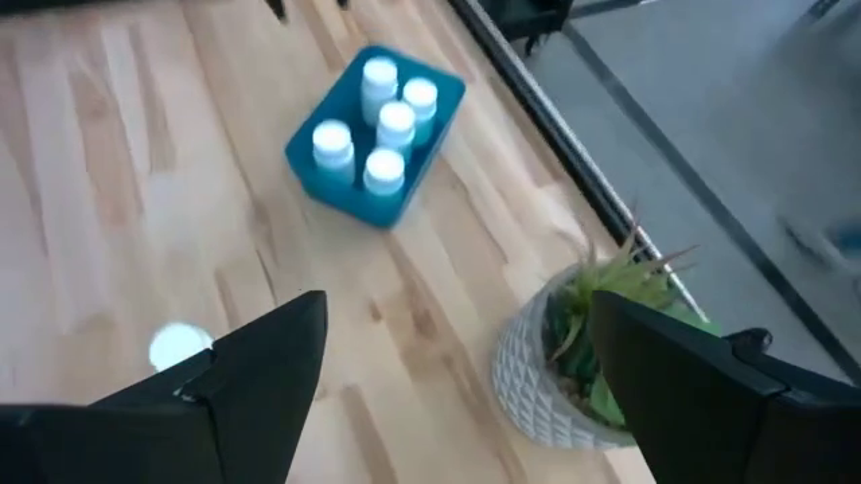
Input: If the robot pushed the spiky green plant sideways toward the bottle at (381, 69), would it push to the left or right, as seen by the camera? Return JSON.
Output: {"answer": "left"}
Input: Sweeping a vertical line from the image's left edge toward its right, would it reach the spiky green plant before the bottle at (381, 69)? Return JSON.
Output: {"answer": "no"}
Input: If the image is read out row by row starting from the top, is the spiky green plant reached before the bottle at (381, 69)? Return JSON.
Output: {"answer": "no"}
